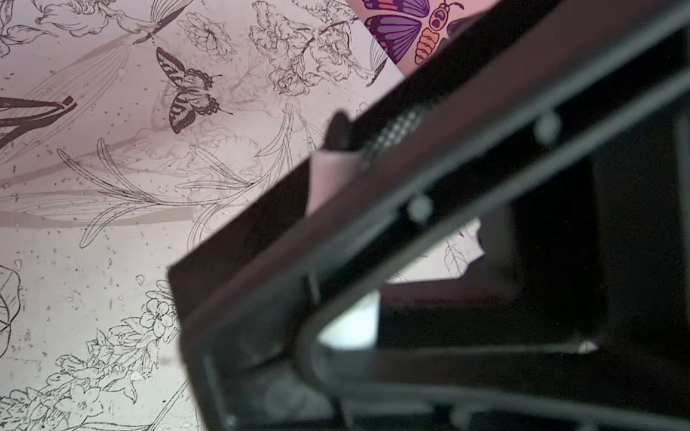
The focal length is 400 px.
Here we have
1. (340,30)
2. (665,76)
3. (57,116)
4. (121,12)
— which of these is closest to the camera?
(665,76)

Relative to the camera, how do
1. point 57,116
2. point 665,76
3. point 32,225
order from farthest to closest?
point 57,116, point 32,225, point 665,76

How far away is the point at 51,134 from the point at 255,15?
283 millimetres

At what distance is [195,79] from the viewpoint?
369 millimetres

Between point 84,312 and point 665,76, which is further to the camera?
point 84,312

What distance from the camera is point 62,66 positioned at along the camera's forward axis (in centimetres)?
29.2

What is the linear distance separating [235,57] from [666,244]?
1.400ft

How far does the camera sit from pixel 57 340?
225mm

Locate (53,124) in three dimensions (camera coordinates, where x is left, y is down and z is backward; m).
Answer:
(0.214, -0.062, -0.270)

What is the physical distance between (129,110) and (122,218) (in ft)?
0.30

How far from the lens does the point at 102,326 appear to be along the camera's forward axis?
24.2 cm

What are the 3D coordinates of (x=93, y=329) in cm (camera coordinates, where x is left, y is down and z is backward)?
(15.6, 6.6, -23.8)

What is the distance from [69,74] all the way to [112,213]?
11.7 cm

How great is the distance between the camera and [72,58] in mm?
299

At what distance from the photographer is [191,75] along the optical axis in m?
0.37

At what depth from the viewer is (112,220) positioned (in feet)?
0.89

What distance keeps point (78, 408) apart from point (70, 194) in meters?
0.13

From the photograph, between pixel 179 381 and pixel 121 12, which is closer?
pixel 179 381

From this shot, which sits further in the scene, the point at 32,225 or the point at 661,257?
the point at 32,225

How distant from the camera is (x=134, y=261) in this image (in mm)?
269

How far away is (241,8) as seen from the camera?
1.499ft

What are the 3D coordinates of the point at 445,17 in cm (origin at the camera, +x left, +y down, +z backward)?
(-14.6, -28.0, -60.7)

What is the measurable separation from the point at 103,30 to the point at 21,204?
0.17 meters
